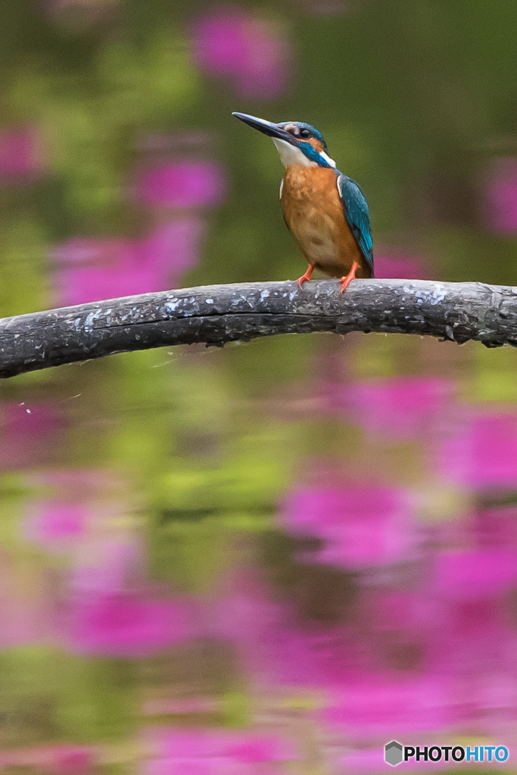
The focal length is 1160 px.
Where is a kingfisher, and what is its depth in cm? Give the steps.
Location: (320, 203)
Opposite edges: (281, 122), (354, 276)
Span in pixels = sqrt((354 - 281)^2 + (276 - 122)^2) = 170 px
True span: about 9.5 cm
Distance = focal length * true span / span in pixels = 1160 * 9.5 / 170 = 64.8 cm
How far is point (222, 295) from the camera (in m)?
0.55
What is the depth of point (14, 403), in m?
0.73
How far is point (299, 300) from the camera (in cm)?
55.7
